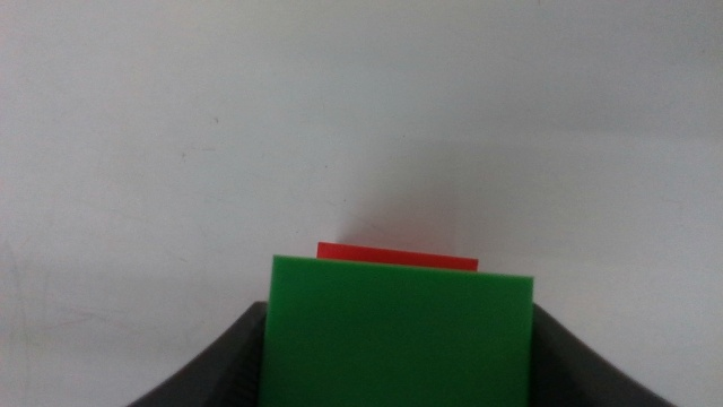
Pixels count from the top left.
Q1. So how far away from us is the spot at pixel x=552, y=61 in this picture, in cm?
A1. ~21.2 cm

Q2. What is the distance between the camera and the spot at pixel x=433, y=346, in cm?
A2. ~9.6 cm

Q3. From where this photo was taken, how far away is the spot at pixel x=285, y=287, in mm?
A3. ~98 mm

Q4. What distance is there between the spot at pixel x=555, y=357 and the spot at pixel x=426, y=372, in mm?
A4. ~23 mm

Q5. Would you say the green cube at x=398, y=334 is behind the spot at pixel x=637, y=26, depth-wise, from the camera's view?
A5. nope

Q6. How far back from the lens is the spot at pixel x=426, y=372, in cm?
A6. ~9.5 cm

